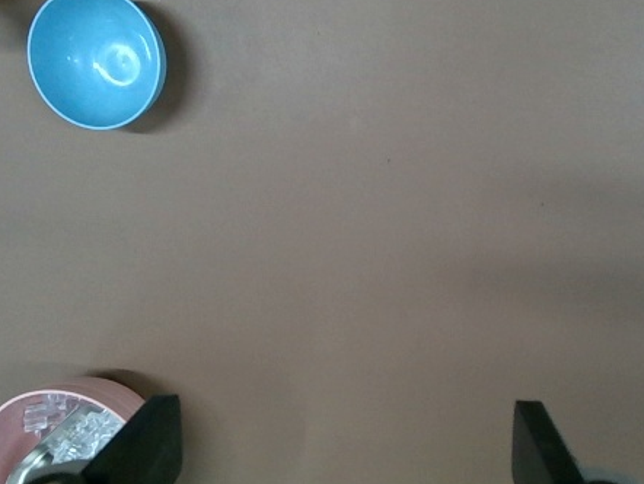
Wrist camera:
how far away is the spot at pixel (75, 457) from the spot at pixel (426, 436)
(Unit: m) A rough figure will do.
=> Around 0.39 m.
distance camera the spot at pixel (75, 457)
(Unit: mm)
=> I'd estimate 668 mm.
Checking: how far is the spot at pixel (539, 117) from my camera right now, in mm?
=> The spot at pixel (539, 117) sits about 549 mm away.
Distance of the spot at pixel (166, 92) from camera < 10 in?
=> No
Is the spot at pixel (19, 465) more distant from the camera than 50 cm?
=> Yes
